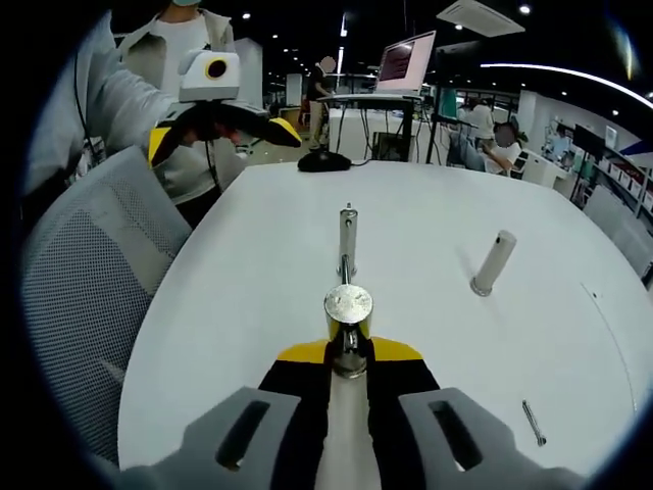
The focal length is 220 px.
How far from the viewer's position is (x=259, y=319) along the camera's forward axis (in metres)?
0.156

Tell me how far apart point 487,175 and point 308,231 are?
572mm

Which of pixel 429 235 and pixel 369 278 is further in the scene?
pixel 429 235

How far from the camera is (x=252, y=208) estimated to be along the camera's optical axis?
0.974 feet

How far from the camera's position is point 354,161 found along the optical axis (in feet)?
1.565

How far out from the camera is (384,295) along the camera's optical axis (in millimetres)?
179

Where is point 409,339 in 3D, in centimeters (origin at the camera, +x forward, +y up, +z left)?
(14.4, -7.0, -5.1)

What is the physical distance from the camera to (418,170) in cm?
45.3

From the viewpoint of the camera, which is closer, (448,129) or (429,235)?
(429,235)

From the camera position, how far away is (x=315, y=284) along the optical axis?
7.39 inches

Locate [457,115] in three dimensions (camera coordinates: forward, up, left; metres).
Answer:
(1.271, 1.008, -0.904)

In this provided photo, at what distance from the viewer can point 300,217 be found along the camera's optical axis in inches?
10.89

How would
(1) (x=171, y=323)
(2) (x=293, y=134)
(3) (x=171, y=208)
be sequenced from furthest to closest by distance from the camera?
(3) (x=171, y=208), (2) (x=293, y=134), (1) (x=171, y=323)

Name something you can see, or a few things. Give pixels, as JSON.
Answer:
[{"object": "loose cotter pin", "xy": [531, 421]}]

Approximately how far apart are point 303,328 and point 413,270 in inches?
4.67

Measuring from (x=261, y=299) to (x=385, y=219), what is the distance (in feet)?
0.599

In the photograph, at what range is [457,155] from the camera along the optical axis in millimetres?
1699

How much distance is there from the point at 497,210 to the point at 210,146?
26.84 inches
